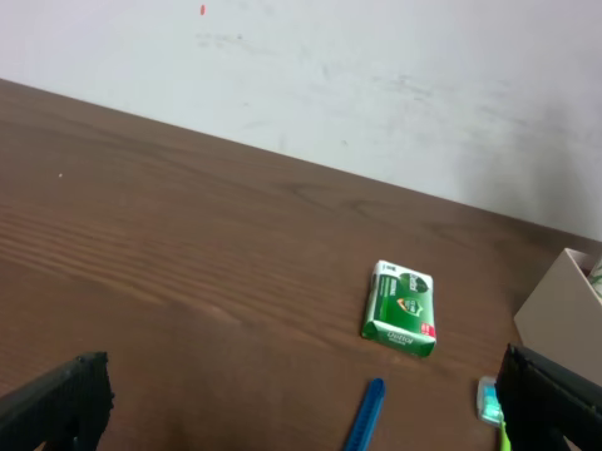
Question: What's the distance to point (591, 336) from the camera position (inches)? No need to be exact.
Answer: 12

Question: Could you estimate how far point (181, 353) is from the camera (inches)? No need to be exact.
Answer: 11

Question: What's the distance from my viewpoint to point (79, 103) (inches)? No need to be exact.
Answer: 24

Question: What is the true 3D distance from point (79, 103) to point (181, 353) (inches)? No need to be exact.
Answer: 19

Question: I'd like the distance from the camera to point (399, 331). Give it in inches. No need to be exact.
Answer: 13

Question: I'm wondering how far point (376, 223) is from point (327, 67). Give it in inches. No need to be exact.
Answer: 9

